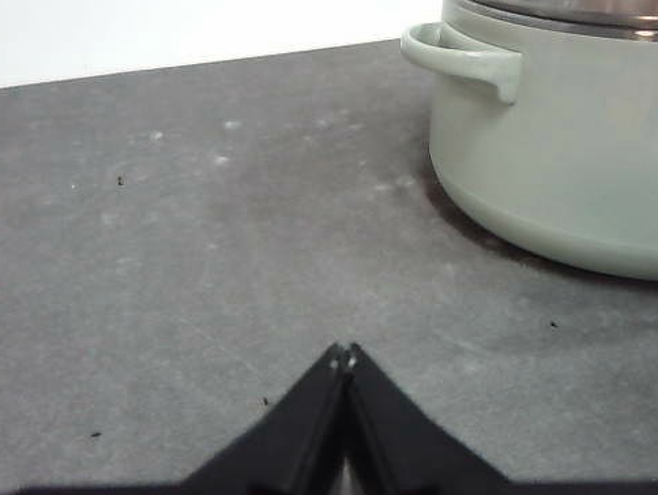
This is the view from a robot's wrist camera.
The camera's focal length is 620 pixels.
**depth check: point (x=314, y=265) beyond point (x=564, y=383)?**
yes

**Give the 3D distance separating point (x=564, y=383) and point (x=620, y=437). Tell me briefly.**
The straight-line distance between point (x=564, y=383) and point (x=620, y=437) is 33 mm.

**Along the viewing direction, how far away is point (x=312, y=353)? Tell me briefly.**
Point (x=312, y=353) appears at a camera distance of 302 mm.

